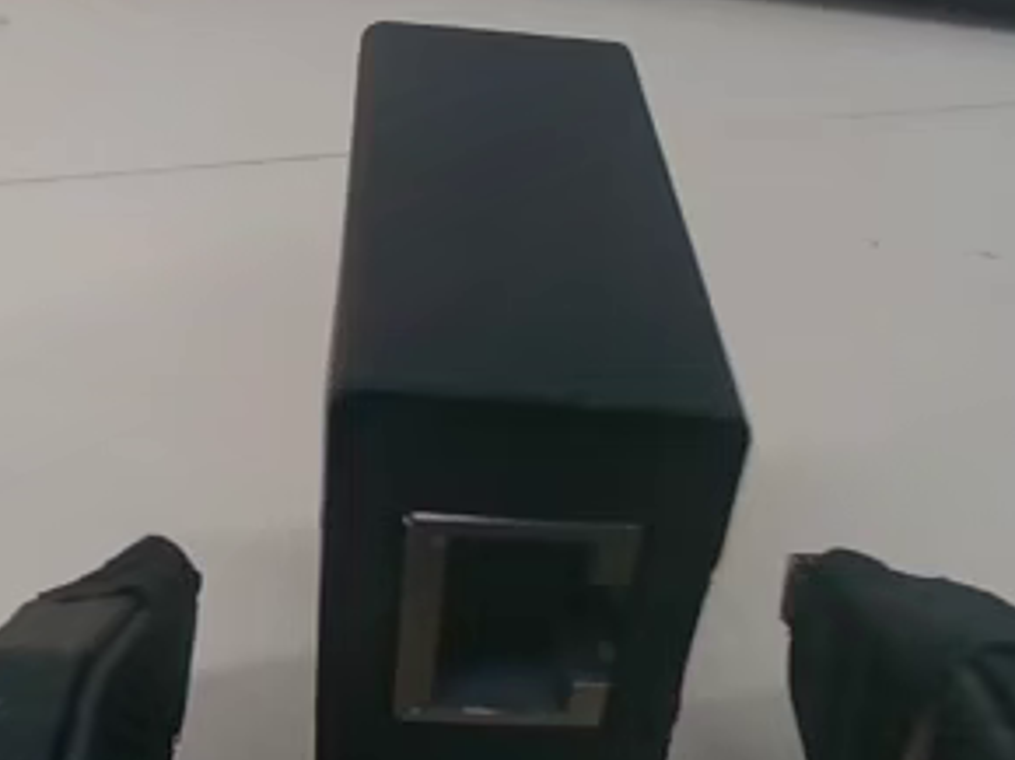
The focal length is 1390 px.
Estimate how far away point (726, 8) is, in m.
0.263
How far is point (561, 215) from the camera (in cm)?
9.0
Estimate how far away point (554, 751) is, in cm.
8.1
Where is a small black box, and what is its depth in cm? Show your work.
Position in the image: (533, 404)
Opposite edges: (323, 541), (711, 566)
Size in the image = sqrt((711 - 323)**2 + (566 - 541)**2) = 389 px
True size ~ 2.1 cm
Distance = focal length * true size / size in the image = 1390 * 2.1 / 389 = 7.5 cm
